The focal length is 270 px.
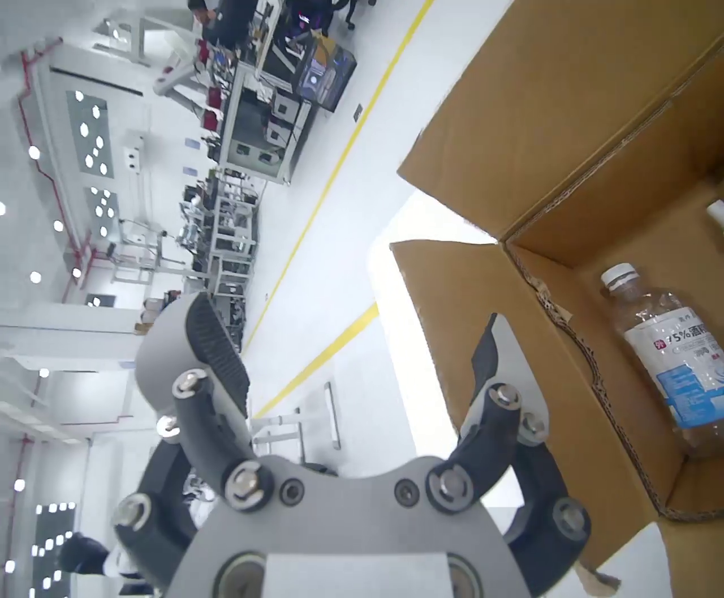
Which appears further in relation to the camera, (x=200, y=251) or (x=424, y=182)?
(x=200, y=251)

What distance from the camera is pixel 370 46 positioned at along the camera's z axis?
6.851 ft

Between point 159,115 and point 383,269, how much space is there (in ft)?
23.776

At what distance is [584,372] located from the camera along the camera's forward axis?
19.9 cm

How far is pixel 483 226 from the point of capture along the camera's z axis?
0.863 ft

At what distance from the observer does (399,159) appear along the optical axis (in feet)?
5.424

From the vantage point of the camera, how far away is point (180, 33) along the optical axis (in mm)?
4077

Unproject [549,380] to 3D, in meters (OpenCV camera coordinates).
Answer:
(0.133, 0.053, 0.178)

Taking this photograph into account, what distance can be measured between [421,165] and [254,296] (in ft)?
15.645

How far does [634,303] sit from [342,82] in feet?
9.583

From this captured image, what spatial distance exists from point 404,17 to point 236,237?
3.995 m

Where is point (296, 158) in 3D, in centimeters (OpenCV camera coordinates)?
(-72.1, -182.9, 341.0)

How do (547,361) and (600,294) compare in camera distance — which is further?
(600,294)

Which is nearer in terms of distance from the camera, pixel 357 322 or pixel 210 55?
pixel 357 322

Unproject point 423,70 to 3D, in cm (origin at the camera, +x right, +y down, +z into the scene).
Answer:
(41.6, -136.3, 153.0)

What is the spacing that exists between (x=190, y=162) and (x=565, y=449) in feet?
25.108

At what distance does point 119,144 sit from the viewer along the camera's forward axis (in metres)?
5.458

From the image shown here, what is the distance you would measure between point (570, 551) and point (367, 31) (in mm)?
3152

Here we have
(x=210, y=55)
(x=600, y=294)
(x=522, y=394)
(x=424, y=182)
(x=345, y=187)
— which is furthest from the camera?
(x=210, y=55)

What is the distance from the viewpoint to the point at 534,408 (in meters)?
0.080

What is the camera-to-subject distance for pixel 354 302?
1.938 metres

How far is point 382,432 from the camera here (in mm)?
1536

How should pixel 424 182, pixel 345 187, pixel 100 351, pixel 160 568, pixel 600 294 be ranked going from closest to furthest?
pixel 160 568, pixel 424 182, pixel 600 294, pixel 345 187, pixel 100 351
